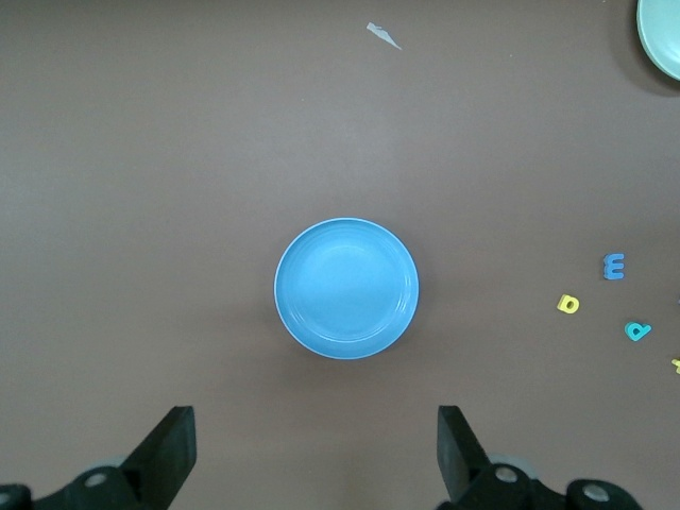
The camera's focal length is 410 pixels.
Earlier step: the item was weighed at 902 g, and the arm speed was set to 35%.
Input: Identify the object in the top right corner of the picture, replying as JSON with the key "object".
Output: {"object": "light teal dish"}
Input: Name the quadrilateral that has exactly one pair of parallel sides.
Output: A trapezoid (trapezium).
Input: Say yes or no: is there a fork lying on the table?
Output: No, there isn't.
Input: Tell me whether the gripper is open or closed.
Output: It's open.
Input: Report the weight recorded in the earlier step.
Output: The recorded weight was 902 g.
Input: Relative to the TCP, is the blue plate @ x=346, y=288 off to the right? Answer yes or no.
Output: yes
